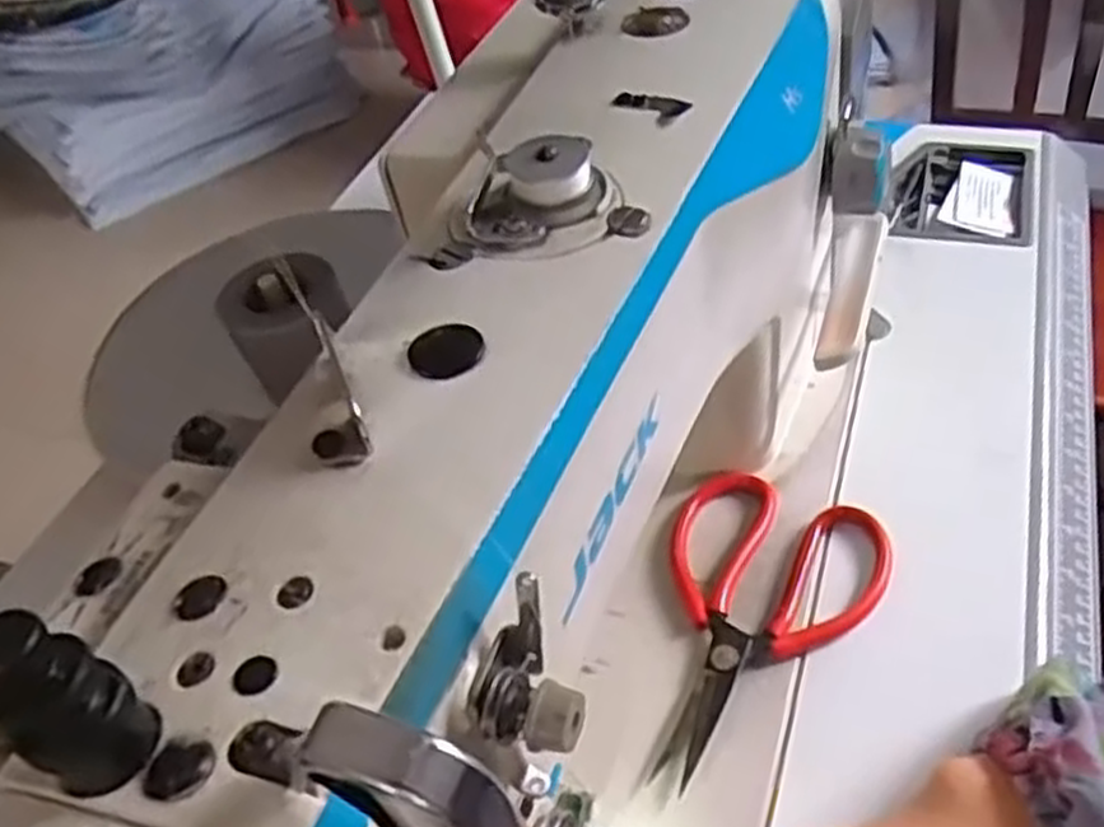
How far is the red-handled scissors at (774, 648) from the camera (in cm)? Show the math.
Opposite edges: (654, 774), (892, 546)
Real span across the view ≈ 14.8 cm
Span in pixels = √((892 − 654)² + (774 − 546)²) = 330 px
Focal length ≈ 980 px
Distance from the camera = focal length × real span / span in pixels = 980 × 14.8 / 330 = 44.0 cm
